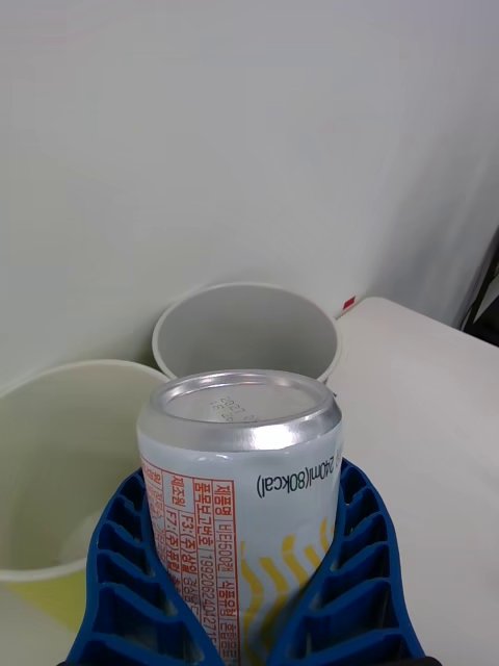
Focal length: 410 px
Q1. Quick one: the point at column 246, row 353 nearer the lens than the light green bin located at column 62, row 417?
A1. no

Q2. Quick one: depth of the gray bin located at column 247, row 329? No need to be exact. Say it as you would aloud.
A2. fifty-five centimetres

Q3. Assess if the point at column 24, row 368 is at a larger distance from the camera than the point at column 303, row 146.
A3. no

